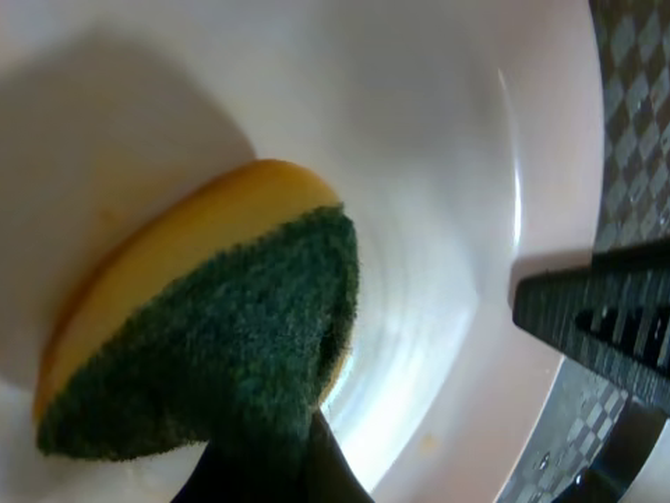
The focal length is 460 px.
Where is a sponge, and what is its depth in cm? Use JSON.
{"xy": [196, 350], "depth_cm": 7.3}
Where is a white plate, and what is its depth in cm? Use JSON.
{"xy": [34, 118], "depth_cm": 6.8}
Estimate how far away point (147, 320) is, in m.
0.072
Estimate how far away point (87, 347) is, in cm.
7.4
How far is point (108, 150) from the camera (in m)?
0.074
